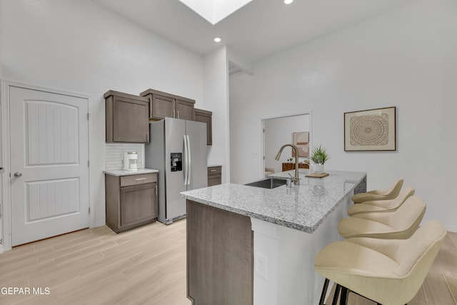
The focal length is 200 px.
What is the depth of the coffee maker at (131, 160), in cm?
335.2
